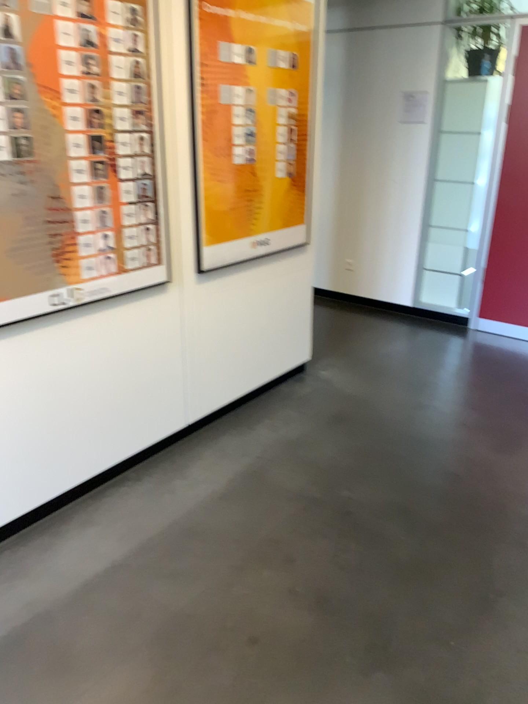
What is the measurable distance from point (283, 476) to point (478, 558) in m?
0.90

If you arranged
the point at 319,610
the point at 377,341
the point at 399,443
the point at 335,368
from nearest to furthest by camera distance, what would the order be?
the point at 319,610, the point at 399,443, the point at 335,368, the point at 377,341

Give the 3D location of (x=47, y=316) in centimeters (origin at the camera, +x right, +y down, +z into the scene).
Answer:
(-79, -10, 215)

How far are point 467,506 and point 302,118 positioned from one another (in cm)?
208

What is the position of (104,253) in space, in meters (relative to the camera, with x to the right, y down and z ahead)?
(-0.61, -0.35, 2.27)

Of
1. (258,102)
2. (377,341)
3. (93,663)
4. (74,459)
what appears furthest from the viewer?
(377,341)

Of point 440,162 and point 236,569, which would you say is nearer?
point 236,569

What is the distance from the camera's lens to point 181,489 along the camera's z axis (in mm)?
2594

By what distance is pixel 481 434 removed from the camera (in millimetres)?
3096

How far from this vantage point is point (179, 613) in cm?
193

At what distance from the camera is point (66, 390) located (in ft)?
7.56

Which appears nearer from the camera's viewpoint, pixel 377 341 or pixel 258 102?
pixel 258 102

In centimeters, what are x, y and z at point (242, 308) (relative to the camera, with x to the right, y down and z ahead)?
(-11, -19, 308)

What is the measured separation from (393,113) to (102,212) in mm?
3112

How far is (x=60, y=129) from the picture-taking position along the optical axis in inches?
78.8

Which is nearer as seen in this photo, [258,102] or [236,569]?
[236,569]

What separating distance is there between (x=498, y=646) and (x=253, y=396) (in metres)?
1.90

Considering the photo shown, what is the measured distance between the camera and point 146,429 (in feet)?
8.90

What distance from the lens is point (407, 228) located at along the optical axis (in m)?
4.72

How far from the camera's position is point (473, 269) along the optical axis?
14.9 ft

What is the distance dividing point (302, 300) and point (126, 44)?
70.7 inches

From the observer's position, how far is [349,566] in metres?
2.15

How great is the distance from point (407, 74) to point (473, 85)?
19.2 inches
